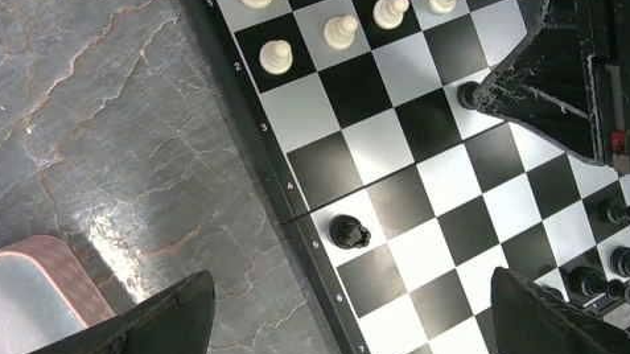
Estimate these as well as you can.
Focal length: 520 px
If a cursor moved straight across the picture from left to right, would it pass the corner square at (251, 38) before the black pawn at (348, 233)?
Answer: yes
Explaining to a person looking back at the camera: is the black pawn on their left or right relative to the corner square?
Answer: left
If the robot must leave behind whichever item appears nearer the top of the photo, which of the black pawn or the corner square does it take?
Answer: the black pawn
